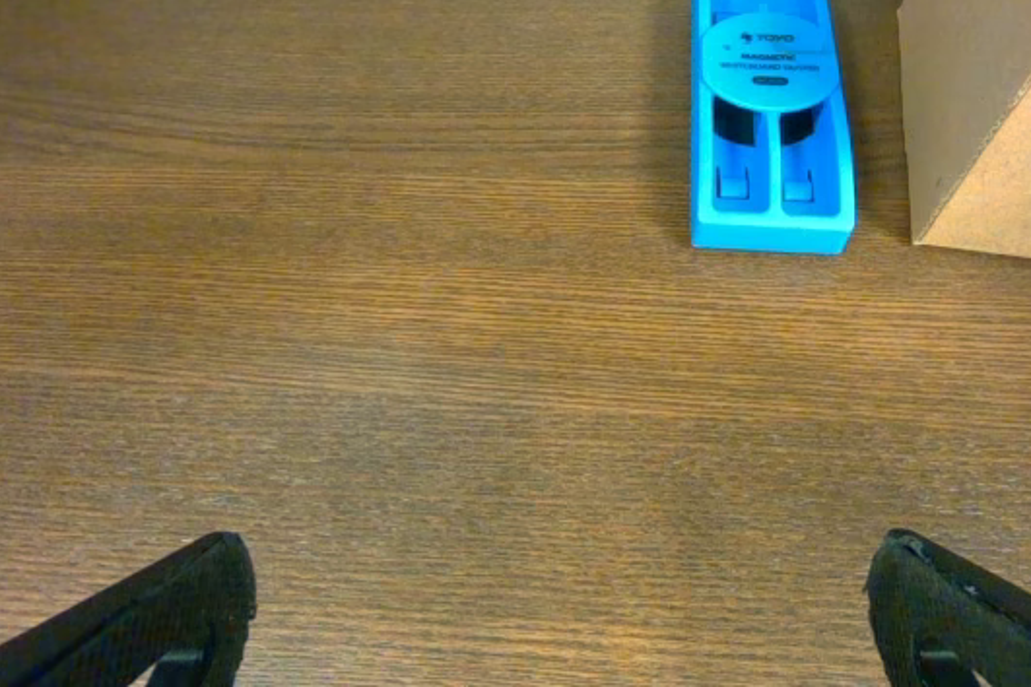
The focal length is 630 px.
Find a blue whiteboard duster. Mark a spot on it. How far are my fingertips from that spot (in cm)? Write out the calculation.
Where the fingertips would meet: pixel (562, 562), depth: about 9.5 cm
Blue whiteboard duster: pixel (771, 136), depth: about 22.2 cm
Forward = object depth - fingertip depth = 22.2 - 9.5 = 12.7 cm
Right of the fingertips: about 7.3 cm
Down from the fingertips: about -10.5 cm
Total distance = sqrt(forward^2 + right^2 + down^2) = sqrt(12.7^2 + 7.3^2 + (-10.5)^2) = 18.0 cm
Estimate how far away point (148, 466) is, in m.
0.200
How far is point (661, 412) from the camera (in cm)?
20.0
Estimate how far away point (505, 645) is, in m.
0.171
